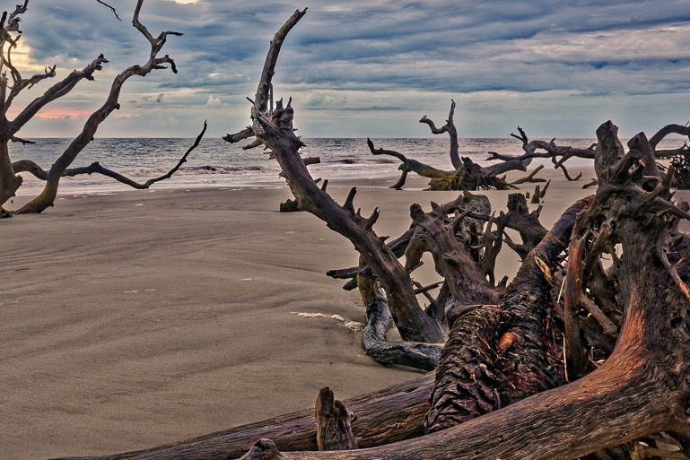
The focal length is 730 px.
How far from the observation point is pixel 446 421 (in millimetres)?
2028

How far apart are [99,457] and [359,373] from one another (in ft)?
7.06

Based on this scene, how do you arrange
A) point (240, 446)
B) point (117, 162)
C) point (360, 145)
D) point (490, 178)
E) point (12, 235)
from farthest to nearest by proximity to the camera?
point (360, 145) → point (117, 162) → point (490, 178) → point (12, 235) → point (240, 446)

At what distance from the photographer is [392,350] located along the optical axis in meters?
4.50

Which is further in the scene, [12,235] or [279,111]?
[12,235]

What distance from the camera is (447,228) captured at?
450 centimetres

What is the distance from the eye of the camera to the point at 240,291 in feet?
21.8

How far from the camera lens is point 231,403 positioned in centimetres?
378

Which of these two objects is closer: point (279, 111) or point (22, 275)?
point (279, 111)

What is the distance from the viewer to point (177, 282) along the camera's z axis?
23.0 ft

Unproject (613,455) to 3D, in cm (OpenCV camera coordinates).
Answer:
(84, 71, 234)

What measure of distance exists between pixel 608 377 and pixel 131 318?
4266 millimetres

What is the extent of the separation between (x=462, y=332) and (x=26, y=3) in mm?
15305

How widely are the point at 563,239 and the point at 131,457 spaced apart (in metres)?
1.89

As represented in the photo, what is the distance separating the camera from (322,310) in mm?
5971

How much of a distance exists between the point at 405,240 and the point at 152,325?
78.3 inches

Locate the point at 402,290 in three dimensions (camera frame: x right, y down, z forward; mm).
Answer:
(371, 406, 4840)

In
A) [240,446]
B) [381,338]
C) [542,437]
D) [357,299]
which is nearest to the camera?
[542,437]

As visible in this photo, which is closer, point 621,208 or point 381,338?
point 621,208

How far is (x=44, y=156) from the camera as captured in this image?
5658 centimetres

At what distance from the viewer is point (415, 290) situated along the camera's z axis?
194 inches

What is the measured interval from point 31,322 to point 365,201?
10817 millimetres

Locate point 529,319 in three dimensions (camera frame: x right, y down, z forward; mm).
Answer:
(613, 303, 2485)
